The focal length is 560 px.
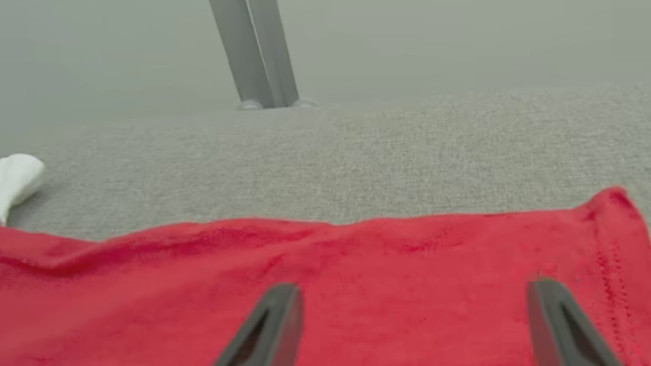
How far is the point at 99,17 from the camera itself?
2.309ft

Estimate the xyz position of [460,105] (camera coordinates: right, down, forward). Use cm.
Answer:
(8.3, -4.7, 34.5)

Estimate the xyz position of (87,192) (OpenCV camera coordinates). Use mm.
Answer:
(-123, 6, 310)

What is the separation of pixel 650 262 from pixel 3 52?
772 millimetres

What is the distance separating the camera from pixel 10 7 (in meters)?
0.71

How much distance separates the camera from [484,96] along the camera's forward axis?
1.162 ft

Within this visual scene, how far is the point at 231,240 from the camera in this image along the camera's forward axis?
0.23 meters

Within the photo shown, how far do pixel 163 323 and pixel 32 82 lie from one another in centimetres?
65.6

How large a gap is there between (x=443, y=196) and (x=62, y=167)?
22.6 centimetres

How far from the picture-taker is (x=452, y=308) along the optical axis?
19.0 centimetres

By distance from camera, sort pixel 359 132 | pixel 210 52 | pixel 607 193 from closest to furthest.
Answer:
1. pixel 607 193
2. pixel 359 132
3. pixel 210 52

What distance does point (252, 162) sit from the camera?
31.1 cm

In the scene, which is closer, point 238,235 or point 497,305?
point 497,305

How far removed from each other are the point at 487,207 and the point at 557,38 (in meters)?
0.46

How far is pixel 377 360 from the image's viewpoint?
6.95 inches

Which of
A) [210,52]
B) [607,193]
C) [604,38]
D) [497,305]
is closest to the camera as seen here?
[497,305]

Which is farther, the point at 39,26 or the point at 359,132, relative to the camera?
the point at 39,26

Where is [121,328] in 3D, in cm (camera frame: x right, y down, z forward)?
(-7.2, 5.3, 20.6)

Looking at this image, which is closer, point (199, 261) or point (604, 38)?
point (199, 261)

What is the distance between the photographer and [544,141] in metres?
0.28

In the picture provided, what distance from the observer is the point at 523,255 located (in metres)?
0.20

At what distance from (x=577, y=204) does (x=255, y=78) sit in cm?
53.7
